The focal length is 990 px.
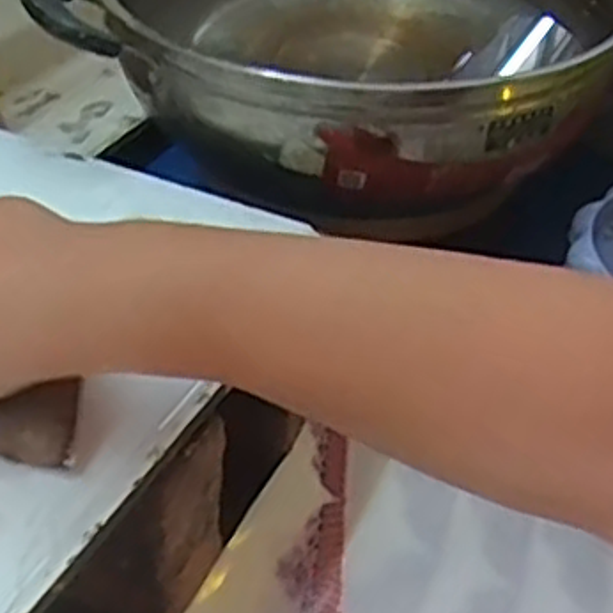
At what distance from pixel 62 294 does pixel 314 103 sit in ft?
0.665

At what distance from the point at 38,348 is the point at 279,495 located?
20.4cm

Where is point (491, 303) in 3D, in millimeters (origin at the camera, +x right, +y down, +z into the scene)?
(61, -1, 321)

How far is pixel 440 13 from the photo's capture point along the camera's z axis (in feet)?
2.217

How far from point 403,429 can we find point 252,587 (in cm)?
19.1

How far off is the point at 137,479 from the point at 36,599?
0.187 ft

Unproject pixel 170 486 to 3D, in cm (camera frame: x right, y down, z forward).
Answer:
(-5.5, 7.3, 41.5)

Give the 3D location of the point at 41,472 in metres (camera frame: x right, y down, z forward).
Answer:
(-0.099, 0.062, 0.386)

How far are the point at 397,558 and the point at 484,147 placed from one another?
22.0 cm

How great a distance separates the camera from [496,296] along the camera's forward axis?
0.323 m

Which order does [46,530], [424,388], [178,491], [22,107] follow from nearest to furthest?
[424,388]
[46,530]
[178,491]
[22,107]

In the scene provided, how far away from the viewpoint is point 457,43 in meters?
0.658

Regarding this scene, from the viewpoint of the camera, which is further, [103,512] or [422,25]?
[422,25]

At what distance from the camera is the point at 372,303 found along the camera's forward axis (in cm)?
32.8

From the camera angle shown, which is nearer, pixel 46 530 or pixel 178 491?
pixel 46 530

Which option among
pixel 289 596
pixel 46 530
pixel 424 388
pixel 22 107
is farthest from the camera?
pixel 22 107

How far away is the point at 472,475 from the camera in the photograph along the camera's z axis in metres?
0.341

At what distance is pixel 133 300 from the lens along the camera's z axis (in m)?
0.342

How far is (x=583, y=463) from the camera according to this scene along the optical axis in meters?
0.312

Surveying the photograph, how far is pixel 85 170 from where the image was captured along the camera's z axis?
1.802 ft

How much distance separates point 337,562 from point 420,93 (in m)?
0.239

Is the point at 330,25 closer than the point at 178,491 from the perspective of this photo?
No

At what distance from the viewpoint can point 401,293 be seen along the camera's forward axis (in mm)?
328
